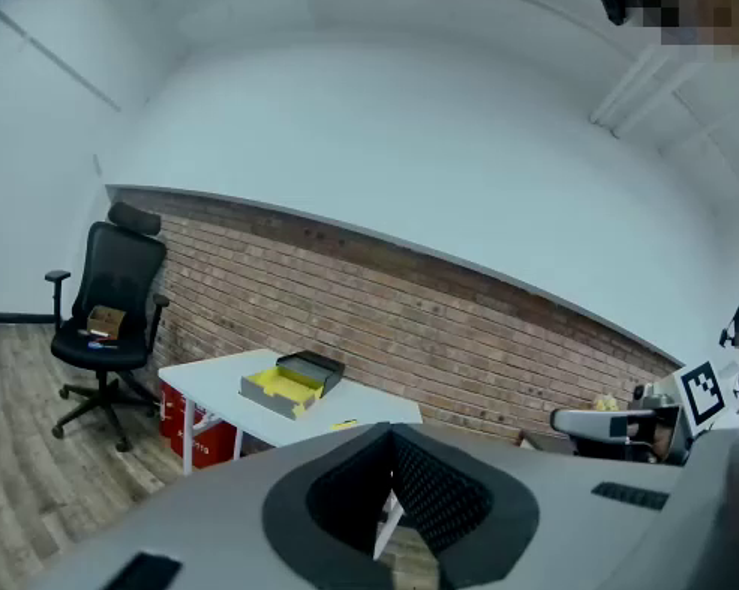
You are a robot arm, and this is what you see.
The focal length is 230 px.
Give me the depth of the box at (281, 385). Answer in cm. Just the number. 70.9
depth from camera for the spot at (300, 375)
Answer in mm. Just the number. 749
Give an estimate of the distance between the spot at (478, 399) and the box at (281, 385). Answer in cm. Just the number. 87.1
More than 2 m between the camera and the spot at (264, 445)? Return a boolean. false
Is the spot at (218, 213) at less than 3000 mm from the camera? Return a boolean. true
